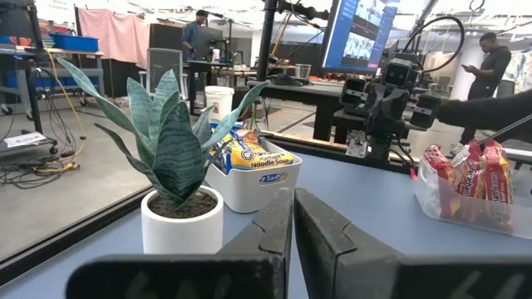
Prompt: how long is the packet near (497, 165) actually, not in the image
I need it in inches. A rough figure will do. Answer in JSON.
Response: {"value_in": 6}

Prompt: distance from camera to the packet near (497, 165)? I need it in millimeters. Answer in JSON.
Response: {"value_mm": 439}

